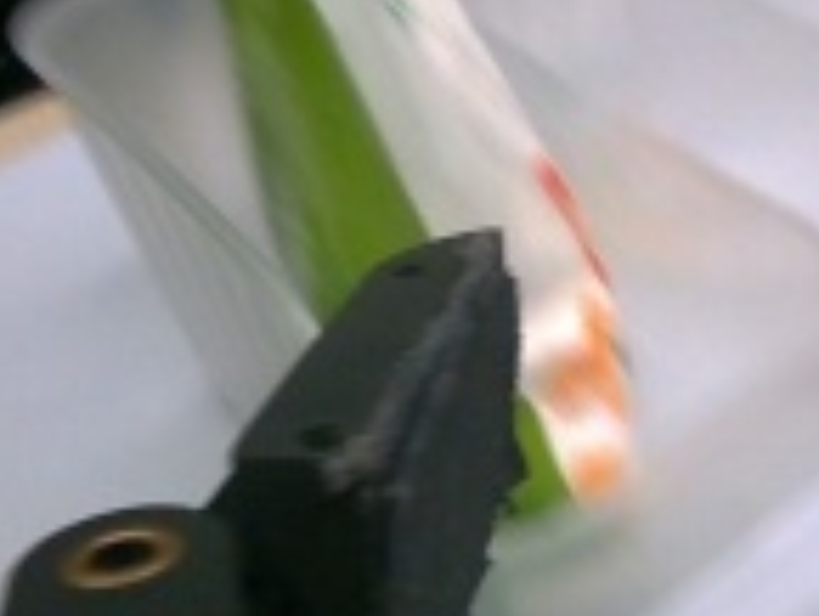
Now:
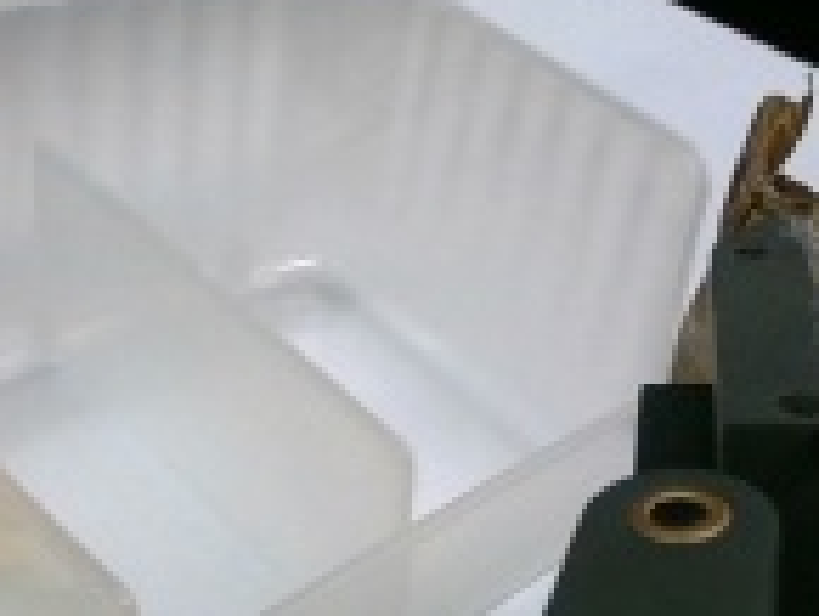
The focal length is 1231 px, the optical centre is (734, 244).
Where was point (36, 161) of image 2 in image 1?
out of view
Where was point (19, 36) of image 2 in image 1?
out of view
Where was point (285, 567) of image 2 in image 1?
out of view
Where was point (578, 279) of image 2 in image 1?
out of view
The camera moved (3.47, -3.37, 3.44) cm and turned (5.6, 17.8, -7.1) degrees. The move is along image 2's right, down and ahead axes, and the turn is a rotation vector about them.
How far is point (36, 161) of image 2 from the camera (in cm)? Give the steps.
Same point in image 1: out of view, so can't triangulate
Estimated depth: about 26.5 cm
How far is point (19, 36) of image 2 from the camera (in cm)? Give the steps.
Same point in image 1: out of view, so can't triangulate
Estimated depth: about 25.4 cm
